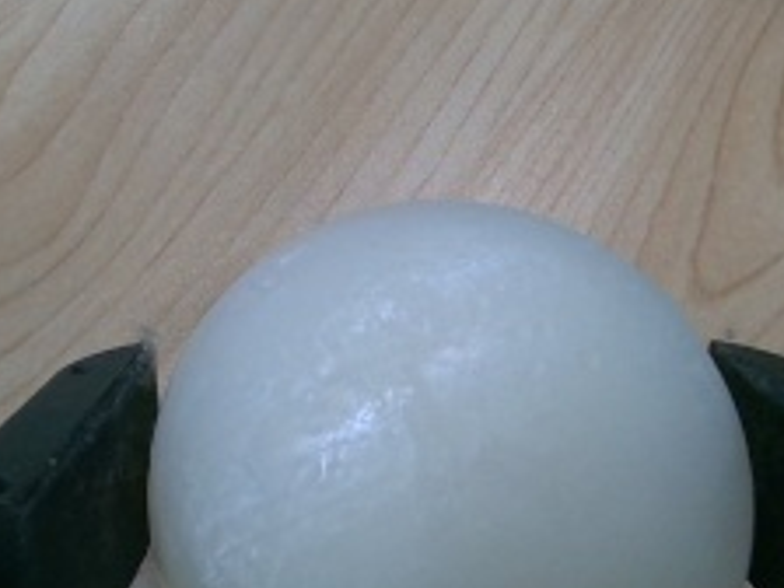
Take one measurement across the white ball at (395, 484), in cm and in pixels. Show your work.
Actual size ≈ 6.2 cm
Edge pixels: (152, 484), (750, 484)
Size in the image = 750 − 152 = 598 px
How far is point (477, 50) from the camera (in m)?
0.14
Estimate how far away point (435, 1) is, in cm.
14.3
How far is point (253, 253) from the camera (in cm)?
12.5
